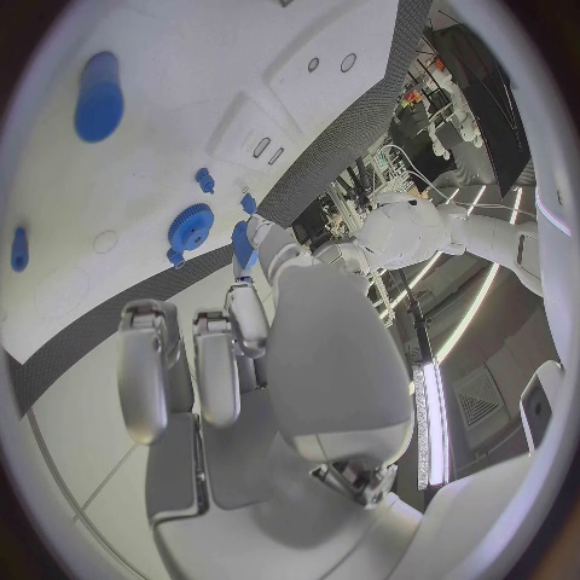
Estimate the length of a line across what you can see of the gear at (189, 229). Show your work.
True size ~ 6.2 cm
Endpoints: (171, 248), (210, 209)
Apparent size = sqrt((210 - 171)**2 + (248 - 209)**2) = 55 px
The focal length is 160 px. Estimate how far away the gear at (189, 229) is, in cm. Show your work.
Depth = focal length * true size / apparent size = 160 * 6.2 / 55 = 18.0 cm
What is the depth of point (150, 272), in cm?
19.5
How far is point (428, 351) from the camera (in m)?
0.491
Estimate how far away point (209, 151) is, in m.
0.121
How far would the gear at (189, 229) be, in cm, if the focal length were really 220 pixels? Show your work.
Depth = focal length * true size / apparent size = 220 * 6.2 / 55 = 24.8 cm
